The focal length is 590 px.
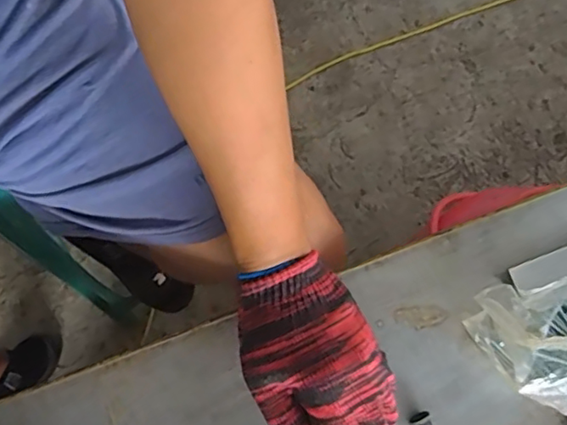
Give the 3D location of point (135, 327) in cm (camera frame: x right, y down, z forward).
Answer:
(-30.1, 23.1, 117.6)

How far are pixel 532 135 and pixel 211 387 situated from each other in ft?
3.498

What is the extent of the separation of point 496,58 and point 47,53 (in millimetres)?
1126

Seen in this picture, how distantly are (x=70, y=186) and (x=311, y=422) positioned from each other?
26.1 cm

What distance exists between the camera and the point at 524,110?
1.287 metres

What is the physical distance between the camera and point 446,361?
1.444 feet

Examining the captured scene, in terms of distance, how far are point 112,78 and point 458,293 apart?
0.307m

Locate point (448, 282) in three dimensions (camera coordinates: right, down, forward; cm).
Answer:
(12.5, 5.3, 45.2)

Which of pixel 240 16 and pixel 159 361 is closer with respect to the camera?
pixel 240 16

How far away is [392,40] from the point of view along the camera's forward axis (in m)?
1.327

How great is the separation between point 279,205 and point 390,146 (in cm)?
92.4

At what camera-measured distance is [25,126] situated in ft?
1.450

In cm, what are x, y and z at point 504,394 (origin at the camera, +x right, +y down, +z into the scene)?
(16.1, 13.3, 43.6)

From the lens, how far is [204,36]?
316 millimetres

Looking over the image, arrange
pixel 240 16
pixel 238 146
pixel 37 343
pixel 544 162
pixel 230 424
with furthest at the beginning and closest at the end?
pixel 544 162
pixel 37 343
pixel 230 424
pixel 238 146
pixel 240 16

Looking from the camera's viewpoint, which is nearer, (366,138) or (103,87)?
(103,87)

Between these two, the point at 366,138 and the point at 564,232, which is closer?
the point at 564,232

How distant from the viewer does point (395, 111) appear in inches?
50.87

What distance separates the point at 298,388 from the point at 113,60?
10.72 inches

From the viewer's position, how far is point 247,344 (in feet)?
1.294

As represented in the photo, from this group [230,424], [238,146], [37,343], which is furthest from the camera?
[37,343]

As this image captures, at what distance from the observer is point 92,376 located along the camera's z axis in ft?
1.424

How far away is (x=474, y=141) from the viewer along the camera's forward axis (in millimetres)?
1281
